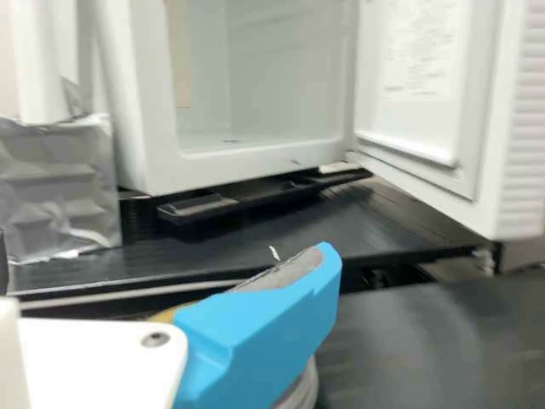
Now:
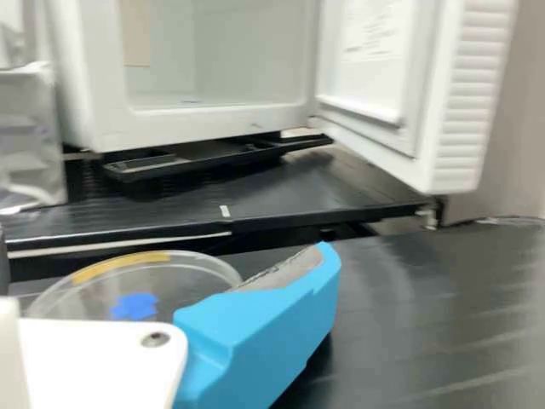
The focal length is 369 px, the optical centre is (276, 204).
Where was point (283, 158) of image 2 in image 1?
[322, 193]
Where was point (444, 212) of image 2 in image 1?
[503, 253]
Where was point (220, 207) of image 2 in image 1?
[270, 248]
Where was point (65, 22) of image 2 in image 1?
[122, 75]
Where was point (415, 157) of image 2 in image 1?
[474, 200]
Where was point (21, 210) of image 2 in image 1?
[79, 254]
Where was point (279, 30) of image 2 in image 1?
[316, 69]
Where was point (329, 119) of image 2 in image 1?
[370, 155]
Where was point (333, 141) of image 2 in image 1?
[373, 175]
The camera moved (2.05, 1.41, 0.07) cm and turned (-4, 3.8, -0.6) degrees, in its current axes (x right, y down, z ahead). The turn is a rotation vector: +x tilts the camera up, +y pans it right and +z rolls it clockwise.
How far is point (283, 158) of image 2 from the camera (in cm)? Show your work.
Same point in image 1: (322, 193)
Lens distortion: small
Without the rotation = (322, 193) rotated by (4, -3.8, 0.6) degrees = (298, 168)
Shift in x = 298 − 283 = 15 px
Pixels from centre = 298 − 276 = 22 px
Depth = (focal length × move right − pixels from centre × move ahead) / shift = (369 × 2.05 − 22 × 0.07) / 15 = (756.45 − 1.54) / 15 = 754.91 / 15 = 50.3 cm
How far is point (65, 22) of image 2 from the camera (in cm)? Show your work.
Same point in image 1: (122, 75)
Lens distortion: small
Without the rotation = (122, 75) rotated by (4, -3.8, 0.6) degrees = (89, 39)
Shift in x = 89 − 65 = 24 px
Pixels from centre = 89 − 276 = -187 px
Depth = (focal length × move right − pixels from centre × move ahead) / shift = (369 × 2.05 − (-187) × 0.07) / 24 = (756.45 − (-13.09)) / 24 = 769.54 / 24 = 32.1 cm
